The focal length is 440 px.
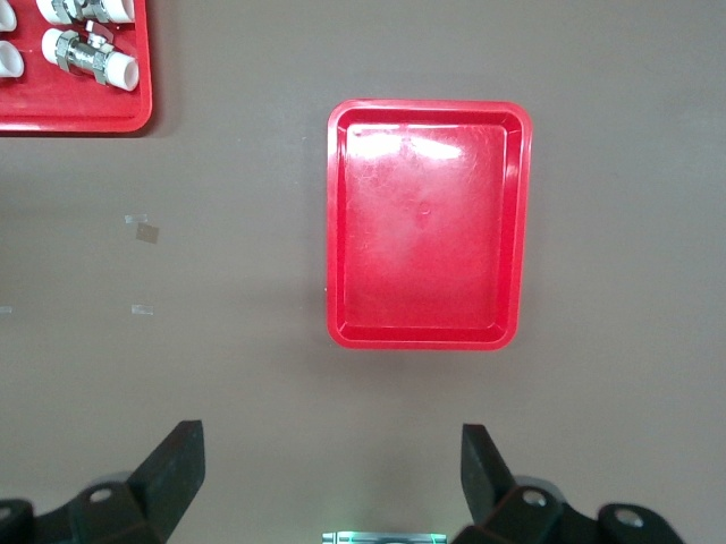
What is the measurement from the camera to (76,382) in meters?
0.654

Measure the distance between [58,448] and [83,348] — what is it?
0.563 feet

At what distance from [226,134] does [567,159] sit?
46.7 centimetres

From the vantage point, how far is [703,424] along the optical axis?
0.668 m

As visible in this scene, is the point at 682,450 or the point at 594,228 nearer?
the point at 594,228

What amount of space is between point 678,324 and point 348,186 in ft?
1.717

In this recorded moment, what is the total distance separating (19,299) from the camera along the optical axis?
2.071ft

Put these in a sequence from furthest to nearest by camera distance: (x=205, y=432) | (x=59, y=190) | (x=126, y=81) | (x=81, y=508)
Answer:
1. (x=205, y=432)
2. (x=59, y=190)
3. (x=126, y=81)
4. (x=81, y=508)

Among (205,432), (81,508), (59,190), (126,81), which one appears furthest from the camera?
(205,432)

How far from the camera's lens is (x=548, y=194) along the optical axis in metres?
0.607

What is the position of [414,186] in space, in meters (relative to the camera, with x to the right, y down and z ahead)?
(0.067, -0.120, 0.603)

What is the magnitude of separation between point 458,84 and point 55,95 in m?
0.536

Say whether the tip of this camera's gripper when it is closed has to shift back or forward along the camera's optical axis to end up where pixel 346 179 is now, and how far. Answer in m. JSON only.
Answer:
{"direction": "forward", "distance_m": 0.437}

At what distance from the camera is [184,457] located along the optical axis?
0.440 feet

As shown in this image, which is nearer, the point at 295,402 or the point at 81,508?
the point at 81,508

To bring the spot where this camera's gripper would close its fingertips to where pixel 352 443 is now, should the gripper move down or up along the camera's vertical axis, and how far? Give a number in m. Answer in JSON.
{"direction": "down", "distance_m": 0.202}

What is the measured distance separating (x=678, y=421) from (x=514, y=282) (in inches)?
14.01

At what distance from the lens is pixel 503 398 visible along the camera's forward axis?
0.660 m

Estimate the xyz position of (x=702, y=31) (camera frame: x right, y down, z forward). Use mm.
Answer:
(440, -317, 570)

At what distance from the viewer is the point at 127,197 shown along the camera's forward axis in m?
0.606

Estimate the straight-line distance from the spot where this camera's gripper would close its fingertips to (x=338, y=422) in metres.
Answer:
0.530

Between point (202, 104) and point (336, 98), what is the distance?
18.0cm

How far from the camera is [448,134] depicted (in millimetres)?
591

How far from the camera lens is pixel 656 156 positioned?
59.8cm

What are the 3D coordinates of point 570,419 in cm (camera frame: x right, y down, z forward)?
(31.2, 22.4, 66.6)

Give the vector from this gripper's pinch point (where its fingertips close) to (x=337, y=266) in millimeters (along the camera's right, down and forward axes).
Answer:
(-28, -69, 432)
